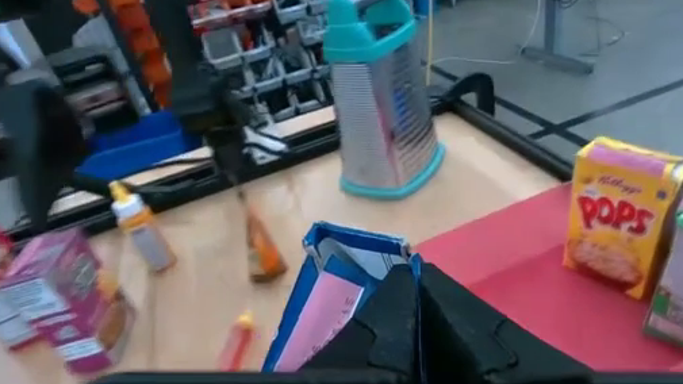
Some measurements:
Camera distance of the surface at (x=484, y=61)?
3320 millimeters

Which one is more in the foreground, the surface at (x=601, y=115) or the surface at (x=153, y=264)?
The surface at (x=153, y=264)

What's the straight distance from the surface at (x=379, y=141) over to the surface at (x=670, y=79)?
2770 millimeters

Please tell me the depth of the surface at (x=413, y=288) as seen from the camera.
87 millimeters

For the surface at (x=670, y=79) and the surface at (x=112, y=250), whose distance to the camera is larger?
The surface at (x=670, y=79)

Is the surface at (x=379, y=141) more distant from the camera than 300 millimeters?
Yes

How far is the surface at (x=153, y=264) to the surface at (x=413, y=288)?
517 millimeters

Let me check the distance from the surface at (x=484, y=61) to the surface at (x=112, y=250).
3242 millimeters

